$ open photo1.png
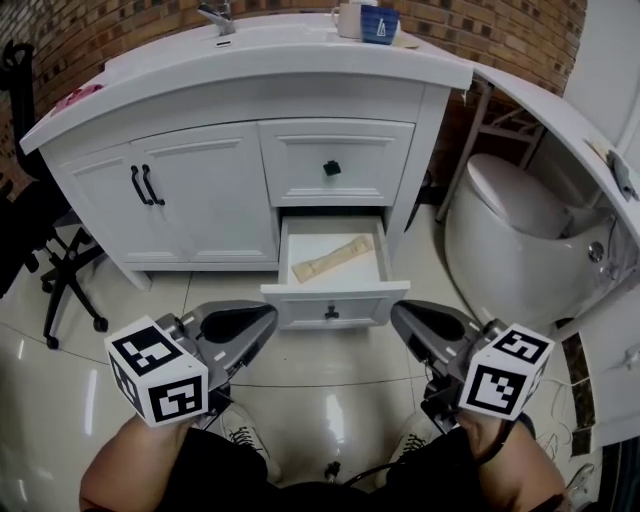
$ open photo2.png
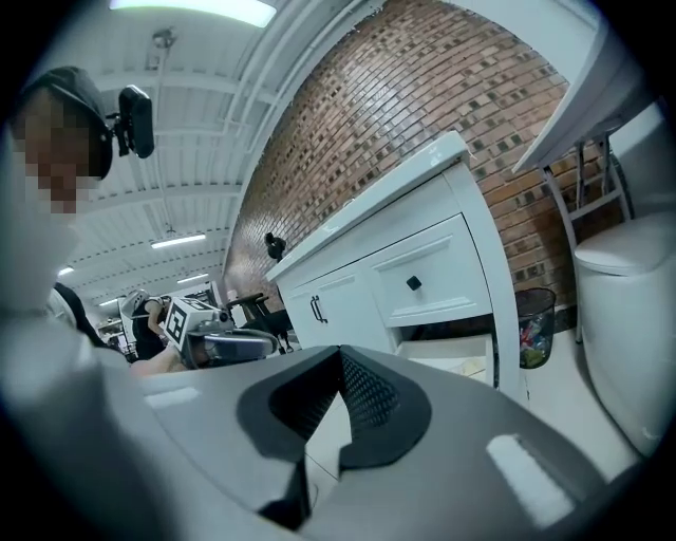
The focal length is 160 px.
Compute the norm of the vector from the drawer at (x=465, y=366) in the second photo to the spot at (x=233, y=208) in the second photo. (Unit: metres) 4.14 m.
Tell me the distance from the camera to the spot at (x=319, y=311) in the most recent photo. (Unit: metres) 0.68 m.
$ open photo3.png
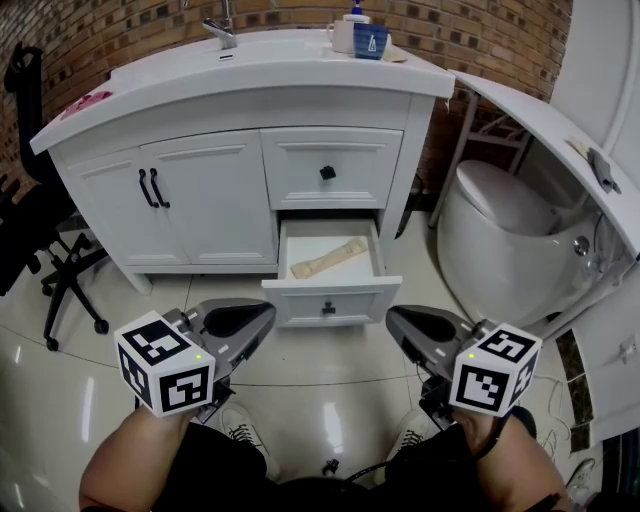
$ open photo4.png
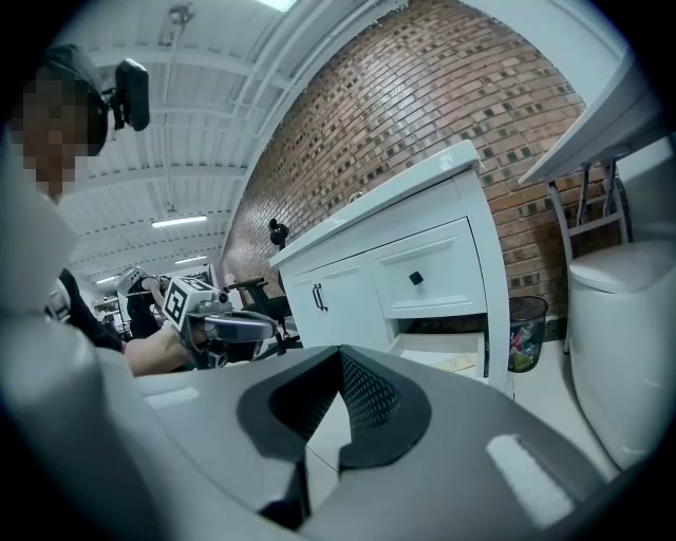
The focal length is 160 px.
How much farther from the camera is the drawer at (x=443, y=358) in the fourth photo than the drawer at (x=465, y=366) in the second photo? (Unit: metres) 0.07 m.
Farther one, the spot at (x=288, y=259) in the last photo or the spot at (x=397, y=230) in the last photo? The spot at (x=288, y=259) in the last photo.
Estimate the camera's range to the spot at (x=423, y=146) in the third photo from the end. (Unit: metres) 0.61 m.
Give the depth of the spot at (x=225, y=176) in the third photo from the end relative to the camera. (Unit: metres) 2.24 m.
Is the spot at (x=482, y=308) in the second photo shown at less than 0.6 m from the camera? Yes.
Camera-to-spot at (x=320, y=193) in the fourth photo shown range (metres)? 1.22 m.
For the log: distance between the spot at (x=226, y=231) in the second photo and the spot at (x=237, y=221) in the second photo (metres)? 1.10 m.
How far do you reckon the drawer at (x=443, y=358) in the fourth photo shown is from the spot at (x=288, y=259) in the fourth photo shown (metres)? 0.76 m.
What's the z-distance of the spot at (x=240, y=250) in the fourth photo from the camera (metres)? 3.35 m.
